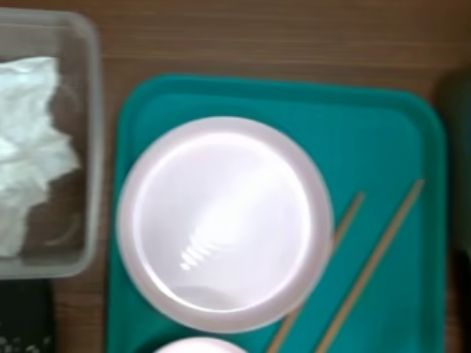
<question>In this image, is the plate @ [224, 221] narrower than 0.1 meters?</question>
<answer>No.</answer>
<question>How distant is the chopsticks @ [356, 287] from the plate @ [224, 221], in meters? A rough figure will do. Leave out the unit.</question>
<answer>0.14</answer>
